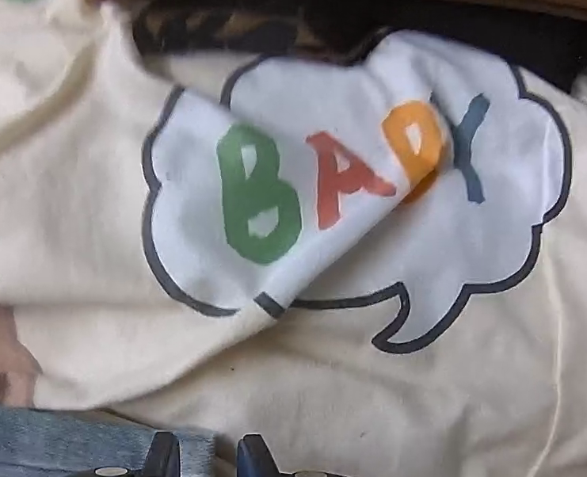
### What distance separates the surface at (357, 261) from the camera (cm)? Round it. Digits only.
22

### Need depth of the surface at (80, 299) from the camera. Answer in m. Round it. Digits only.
0.20

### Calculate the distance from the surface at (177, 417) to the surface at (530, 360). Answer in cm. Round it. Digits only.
13

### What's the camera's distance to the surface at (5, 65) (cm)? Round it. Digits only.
24

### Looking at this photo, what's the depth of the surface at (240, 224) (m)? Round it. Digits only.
0.21

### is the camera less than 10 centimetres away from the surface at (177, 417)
no

